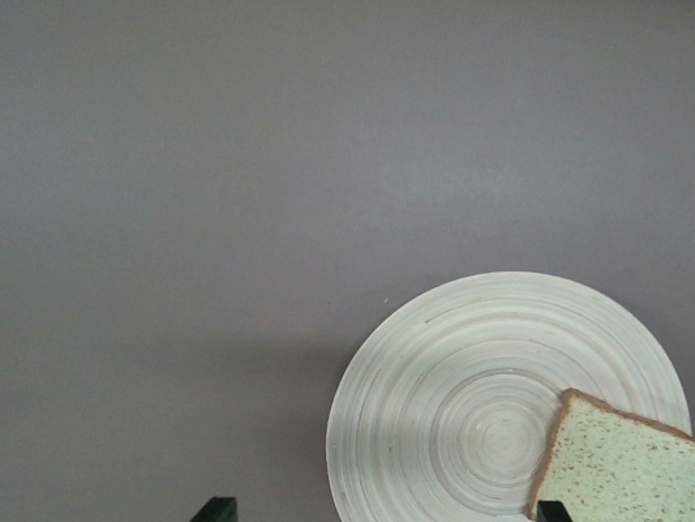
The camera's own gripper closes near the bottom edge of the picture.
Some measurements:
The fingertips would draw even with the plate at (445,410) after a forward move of twenty-seven centimetres.
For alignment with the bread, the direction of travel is right.
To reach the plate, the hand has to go right.
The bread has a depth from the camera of forty centimetres.
